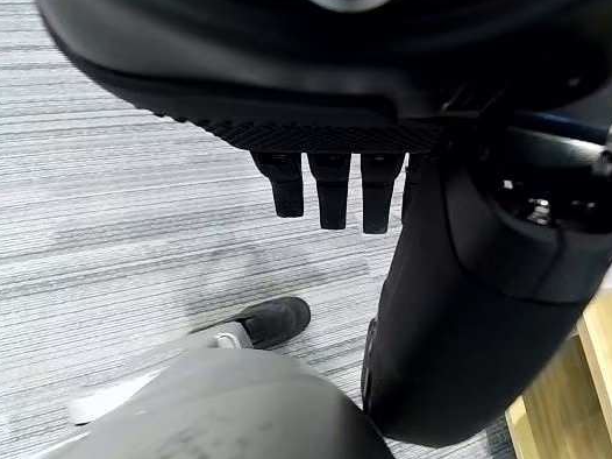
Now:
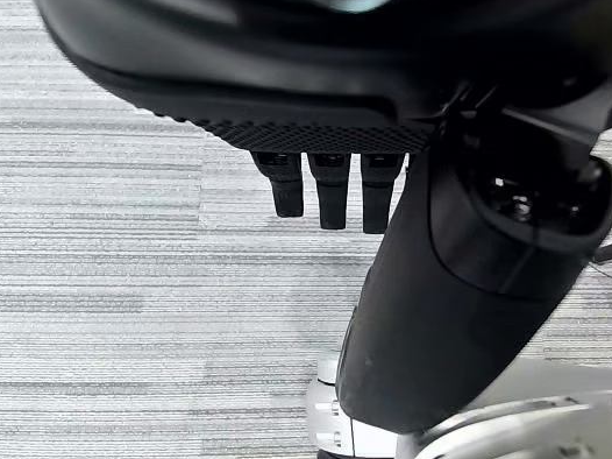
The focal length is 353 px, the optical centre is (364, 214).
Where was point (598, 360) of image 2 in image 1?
hidden
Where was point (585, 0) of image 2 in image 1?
on the gripper
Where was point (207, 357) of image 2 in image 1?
[10, 409]
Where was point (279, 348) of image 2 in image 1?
[102, 376]
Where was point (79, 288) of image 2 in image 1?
out of view
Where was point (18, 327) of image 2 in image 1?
out of view
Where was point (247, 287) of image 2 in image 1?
[44, 320]
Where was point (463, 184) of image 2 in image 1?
on the gripper
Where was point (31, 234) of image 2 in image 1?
out of view
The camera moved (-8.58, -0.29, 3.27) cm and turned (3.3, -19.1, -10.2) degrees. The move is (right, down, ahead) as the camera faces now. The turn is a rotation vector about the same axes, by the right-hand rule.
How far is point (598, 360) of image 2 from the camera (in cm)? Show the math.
Match in image 1: hidden, so can't triangulate
Depth by eye: about 52.2 cm
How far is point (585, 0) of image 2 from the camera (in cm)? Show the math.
Match in image 1: it moves with the camera, so can't triangulate
Depth by eye: about 4.2 cm
